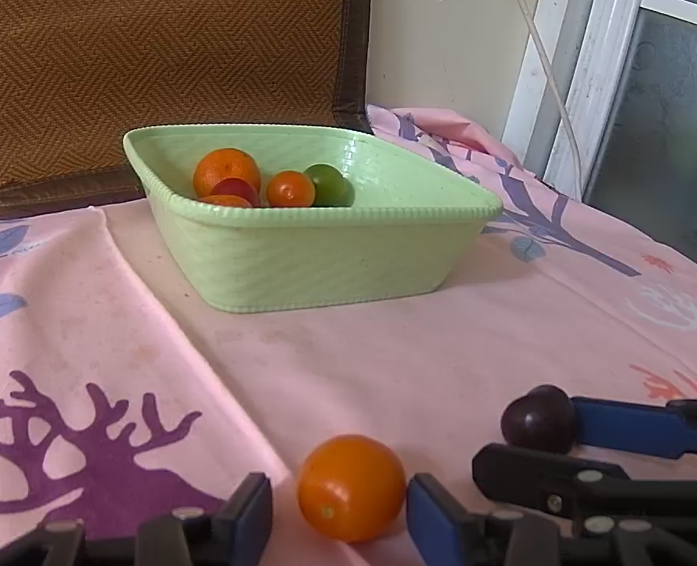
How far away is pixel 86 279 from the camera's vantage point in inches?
10.16

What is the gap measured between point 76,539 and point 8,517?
3.10 inches

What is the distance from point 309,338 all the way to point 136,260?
0.105 meters

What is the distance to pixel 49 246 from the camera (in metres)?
0.278

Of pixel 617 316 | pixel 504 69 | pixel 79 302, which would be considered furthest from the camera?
pixel 504 69

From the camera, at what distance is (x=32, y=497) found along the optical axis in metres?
0.144

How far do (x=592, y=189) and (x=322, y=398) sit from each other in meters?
0.562

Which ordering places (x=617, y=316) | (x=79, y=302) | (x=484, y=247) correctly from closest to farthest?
(x=79, y=302) → (x=617, y=316) → (x=484, y=247)

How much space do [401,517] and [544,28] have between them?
0.653 metres

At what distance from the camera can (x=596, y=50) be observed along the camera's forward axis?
0.591 m

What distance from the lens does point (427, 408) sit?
217mm

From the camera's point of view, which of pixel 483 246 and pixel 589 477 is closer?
pixel 589 477

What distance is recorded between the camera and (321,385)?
0.217 m

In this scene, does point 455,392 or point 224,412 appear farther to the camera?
point 455,392

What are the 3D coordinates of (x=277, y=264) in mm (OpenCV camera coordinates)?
(-29, -8, 241)

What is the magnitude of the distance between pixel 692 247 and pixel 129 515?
0.618 meters

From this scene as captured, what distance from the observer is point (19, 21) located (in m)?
0.346

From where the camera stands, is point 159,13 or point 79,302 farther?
point 159,13

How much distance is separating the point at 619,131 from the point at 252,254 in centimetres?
54.6

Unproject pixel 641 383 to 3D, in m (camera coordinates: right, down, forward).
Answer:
(0.148, 0.047, 0.264)

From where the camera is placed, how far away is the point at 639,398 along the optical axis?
25.1cm

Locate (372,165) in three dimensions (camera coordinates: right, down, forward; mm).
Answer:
(16, -80, 389)

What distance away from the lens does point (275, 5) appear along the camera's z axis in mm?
450
